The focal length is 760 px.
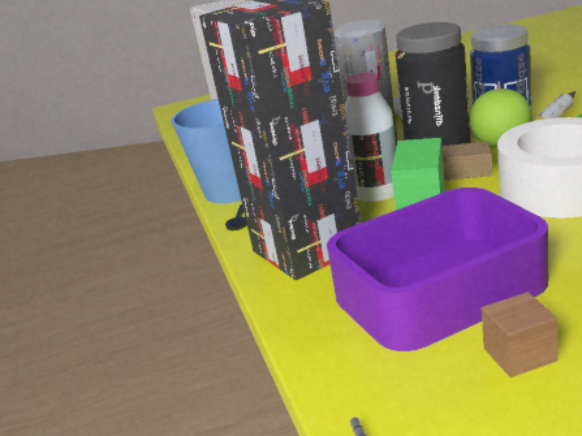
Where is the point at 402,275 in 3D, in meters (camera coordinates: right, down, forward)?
(0.088, 0.045, 0.588)

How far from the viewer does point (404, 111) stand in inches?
30.21

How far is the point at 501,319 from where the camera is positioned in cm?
46.3

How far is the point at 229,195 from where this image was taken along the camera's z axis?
76.9 cm

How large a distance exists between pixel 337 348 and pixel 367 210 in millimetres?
211

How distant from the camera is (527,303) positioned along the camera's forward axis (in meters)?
0.472

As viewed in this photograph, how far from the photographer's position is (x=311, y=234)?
608 mm

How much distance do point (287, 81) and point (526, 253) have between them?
211 millimetres

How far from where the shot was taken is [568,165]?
60.8 cm

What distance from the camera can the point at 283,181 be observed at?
57.8 cm

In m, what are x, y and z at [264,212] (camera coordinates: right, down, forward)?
(-0.021, -0.004, 0.615)

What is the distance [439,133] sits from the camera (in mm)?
753
